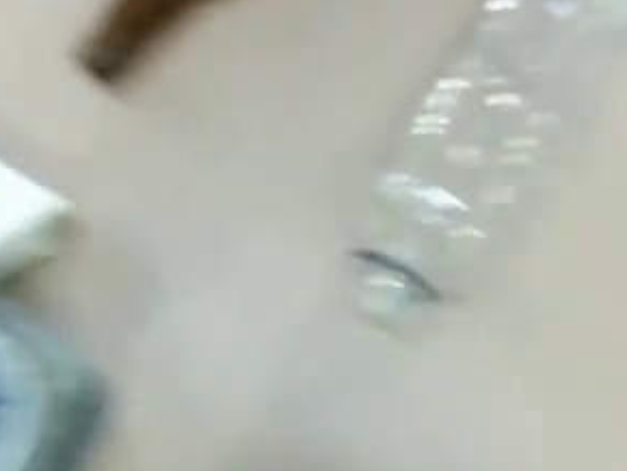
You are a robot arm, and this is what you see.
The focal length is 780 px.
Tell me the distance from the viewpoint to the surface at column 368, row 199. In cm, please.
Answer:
40.3 cm.
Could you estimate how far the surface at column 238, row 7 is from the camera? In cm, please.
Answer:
42.7 cm.
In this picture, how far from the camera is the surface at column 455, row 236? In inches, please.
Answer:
15.7 in.
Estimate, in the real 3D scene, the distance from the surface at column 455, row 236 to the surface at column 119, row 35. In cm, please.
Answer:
19.8 cm.
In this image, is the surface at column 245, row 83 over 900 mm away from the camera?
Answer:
No.
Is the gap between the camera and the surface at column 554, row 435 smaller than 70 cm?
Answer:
Yes.
